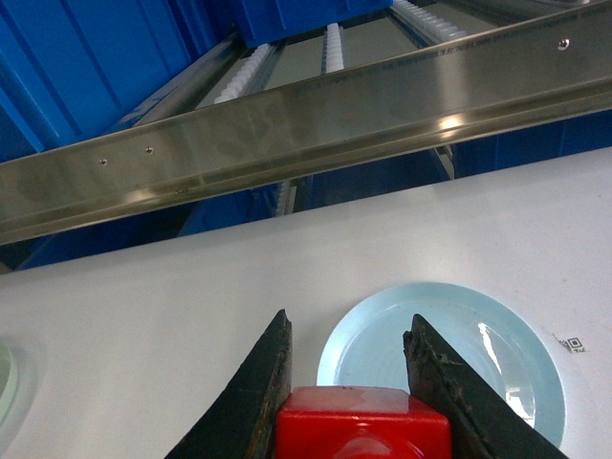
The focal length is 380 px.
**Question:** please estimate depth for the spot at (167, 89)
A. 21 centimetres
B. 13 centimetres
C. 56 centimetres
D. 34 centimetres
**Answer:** C. 56 centimetres

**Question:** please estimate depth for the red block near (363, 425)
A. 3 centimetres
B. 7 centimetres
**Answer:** B. 7 centimetres

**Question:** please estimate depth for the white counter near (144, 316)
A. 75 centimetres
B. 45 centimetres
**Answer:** B. 45 centimetres

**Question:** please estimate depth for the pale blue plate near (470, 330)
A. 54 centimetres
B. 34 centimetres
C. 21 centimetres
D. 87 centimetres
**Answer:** B. 34 centimetres

